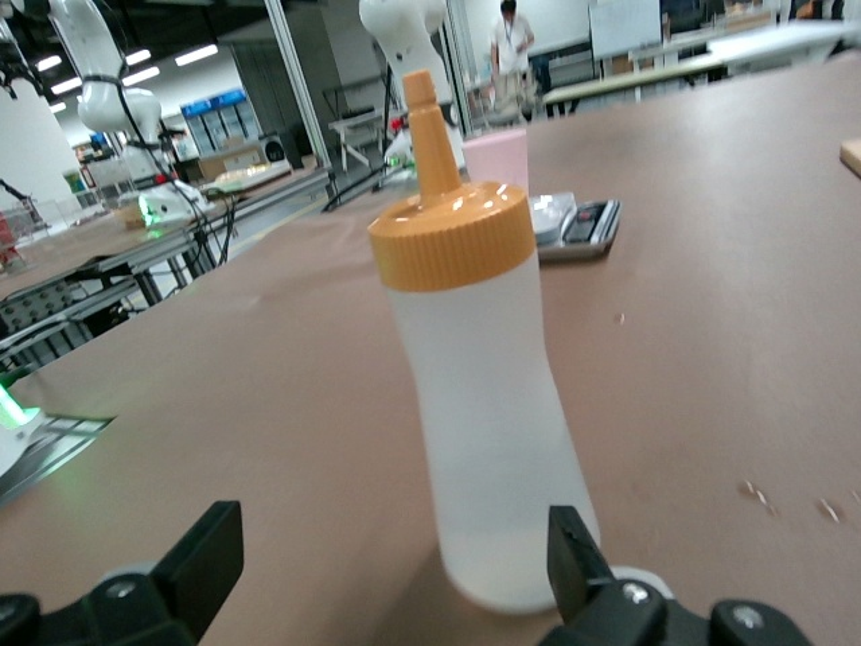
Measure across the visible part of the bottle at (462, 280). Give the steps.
Real size: about 19.8 cm
Opposite edges: (417, 72), (534, 611)
Size in pixels = sqrt((534 - 417)^2 + (611 - 72)^2) = 552 px
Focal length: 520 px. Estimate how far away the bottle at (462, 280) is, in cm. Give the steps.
Depth = focal length * real size / size in pixels = 520 * 19.8 / 552 = 18.7 cm
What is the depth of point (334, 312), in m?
0.553
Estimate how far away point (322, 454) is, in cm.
33.3
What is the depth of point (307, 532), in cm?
27.3
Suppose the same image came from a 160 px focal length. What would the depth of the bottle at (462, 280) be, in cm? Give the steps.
Depth = focal length * real size / size in pixels = 160 * 19.8 / 552 = 5.7 cm
